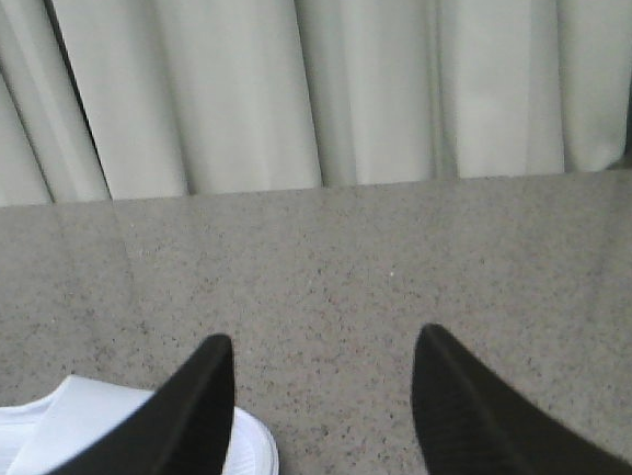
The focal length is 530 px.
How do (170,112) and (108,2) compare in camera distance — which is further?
(170,112)

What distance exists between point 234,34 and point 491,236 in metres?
0.345

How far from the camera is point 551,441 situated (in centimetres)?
7.1

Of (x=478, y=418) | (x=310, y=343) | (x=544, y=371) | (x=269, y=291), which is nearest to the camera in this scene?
(x=478, y=418)

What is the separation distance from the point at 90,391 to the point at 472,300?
0.943 ft

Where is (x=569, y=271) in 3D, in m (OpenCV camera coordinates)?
(0.217, 0.029, 0.461)

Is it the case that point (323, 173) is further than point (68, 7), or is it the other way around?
point (323, 173)

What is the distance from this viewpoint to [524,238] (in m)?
0.513

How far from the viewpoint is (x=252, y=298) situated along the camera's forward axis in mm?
465

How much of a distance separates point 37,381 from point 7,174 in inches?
14.36

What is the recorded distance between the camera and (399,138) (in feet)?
2.049

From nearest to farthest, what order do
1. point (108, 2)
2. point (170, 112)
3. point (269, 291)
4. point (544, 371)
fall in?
point (544, 371)
point (269, 291)
point (108, 2)
point (170, 112)

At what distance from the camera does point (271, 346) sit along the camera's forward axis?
410 mm

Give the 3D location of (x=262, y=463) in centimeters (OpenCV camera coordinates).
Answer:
(-2.8, 11.8, 28.7)

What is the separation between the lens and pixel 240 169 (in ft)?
2.173

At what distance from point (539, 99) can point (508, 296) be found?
27.3cm

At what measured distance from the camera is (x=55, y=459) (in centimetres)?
26.9

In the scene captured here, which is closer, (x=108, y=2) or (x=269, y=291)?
(x=269, y=291)

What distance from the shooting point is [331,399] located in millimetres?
358

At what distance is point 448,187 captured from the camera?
626 millimetres

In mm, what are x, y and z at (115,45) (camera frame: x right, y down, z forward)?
(-216, -207, 581)

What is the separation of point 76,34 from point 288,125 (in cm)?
24.4

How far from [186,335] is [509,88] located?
432 millimetres
